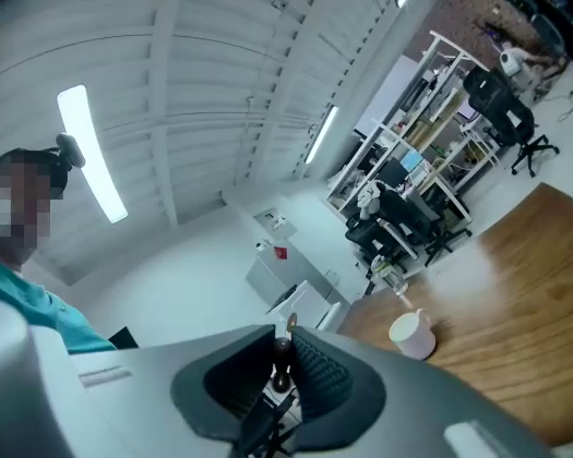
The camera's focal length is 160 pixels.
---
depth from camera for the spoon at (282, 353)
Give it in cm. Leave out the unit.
9.2

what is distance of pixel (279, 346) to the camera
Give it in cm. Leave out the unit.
9.3

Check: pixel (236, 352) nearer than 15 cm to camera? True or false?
True

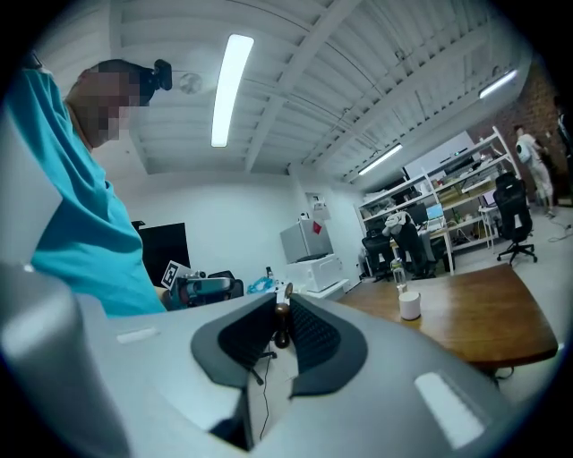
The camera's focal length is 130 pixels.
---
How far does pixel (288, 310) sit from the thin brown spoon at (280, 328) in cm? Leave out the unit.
1.9

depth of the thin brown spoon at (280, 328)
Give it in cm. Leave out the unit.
9.8

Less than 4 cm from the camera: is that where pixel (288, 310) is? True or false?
False

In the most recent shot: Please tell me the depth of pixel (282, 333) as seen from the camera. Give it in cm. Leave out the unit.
9.6

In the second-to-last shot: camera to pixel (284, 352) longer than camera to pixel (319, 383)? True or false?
True

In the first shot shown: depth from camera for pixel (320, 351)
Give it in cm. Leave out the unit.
7.1

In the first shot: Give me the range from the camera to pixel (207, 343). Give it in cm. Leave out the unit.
6.9

